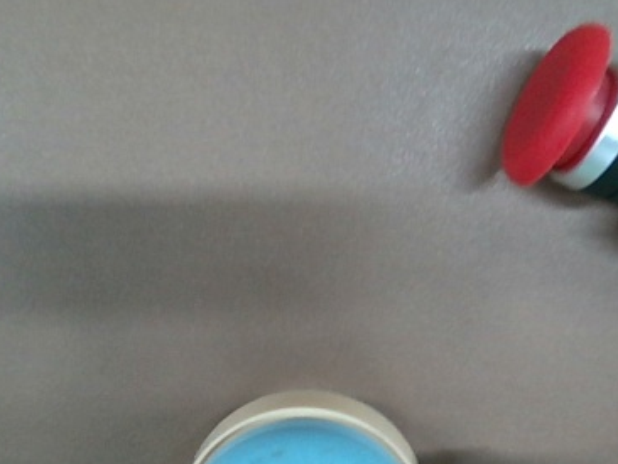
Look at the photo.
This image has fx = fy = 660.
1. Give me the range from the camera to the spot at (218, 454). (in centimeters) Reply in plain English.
It's 15.5 cm away.
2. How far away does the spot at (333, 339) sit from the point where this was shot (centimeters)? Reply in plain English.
Somewhere near 17.0 cm.
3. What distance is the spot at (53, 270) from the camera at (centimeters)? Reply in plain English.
Roughly 17.3 cm.
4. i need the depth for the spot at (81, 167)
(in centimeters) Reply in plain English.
I'd say 17.0 cm.
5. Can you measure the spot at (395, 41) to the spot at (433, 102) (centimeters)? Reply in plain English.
Approximately 1.7 cm.
